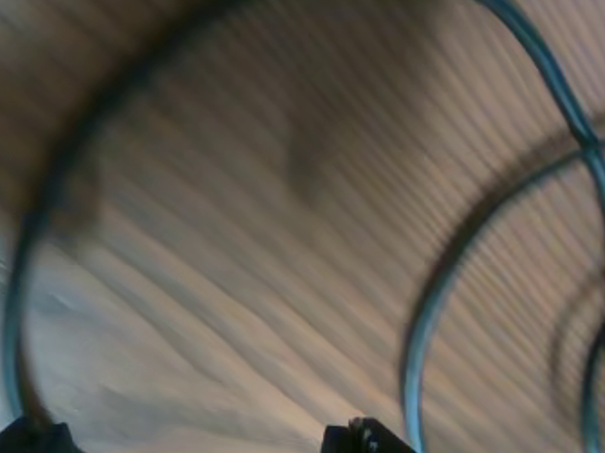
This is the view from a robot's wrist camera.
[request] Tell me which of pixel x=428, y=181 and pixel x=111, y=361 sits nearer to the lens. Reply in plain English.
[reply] It looks like pixel x=111, y=361 is nearer.
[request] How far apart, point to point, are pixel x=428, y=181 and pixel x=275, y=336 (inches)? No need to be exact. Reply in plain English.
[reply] About 2 inches, straight-line.
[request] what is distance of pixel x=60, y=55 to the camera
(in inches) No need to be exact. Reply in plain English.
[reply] Pixel x=60, y=55 sits about 4 inches away.
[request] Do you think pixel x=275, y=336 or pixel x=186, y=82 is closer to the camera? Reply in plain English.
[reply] Closer: pixel x=186, y=82
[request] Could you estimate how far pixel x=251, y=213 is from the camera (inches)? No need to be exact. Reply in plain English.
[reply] Roughly 5 inches.
